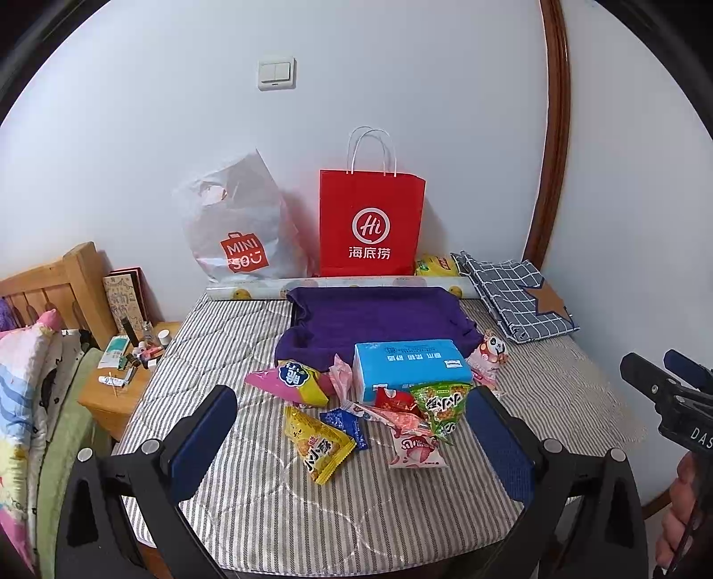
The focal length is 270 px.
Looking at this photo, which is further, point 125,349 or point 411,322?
point 125,349

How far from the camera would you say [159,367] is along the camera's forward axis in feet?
1.267

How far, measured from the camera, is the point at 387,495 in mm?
250

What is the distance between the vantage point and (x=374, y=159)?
59.8 cm

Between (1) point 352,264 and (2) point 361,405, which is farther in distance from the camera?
(1) point 352,264

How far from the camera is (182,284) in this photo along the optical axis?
2.372ft

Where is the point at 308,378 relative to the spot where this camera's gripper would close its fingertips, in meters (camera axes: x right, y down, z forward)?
(-0.053, 0.050, 0.199)

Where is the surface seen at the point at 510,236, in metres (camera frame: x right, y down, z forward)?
(0.508, -0.234, 0.750)

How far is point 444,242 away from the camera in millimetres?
746

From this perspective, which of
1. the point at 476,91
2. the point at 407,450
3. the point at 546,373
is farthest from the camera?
the point at 476,91

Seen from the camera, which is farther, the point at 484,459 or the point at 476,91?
the point at 476,91

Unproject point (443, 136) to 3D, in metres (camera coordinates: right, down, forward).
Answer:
(0.233, -0.443, 0.571)

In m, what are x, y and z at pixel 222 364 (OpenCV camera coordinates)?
(-0.214, 0.091, 0.411)

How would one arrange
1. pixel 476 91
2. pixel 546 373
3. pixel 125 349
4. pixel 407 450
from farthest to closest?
pixel 125 349, pixel 476 91, pixel 546 373, pixel 407 450

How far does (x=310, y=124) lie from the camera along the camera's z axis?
53.0 centimetres

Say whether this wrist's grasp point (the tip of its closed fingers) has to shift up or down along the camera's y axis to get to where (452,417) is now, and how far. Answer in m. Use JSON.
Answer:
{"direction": "down", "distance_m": 0.085}

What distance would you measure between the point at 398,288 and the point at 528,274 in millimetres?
416

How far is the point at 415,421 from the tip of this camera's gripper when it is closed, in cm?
21.0

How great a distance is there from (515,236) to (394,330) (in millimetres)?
579

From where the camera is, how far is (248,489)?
0.791 ft

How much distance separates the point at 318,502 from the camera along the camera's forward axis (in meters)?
0.239

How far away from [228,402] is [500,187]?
841mm

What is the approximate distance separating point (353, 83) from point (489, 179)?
452 mm

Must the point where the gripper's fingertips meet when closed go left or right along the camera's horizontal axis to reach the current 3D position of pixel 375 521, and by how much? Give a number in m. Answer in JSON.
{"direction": "right", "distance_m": 0.025}

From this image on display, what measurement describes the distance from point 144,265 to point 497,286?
1.023 metres

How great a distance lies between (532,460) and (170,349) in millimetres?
538

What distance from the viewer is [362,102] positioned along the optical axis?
51.1 centimetres
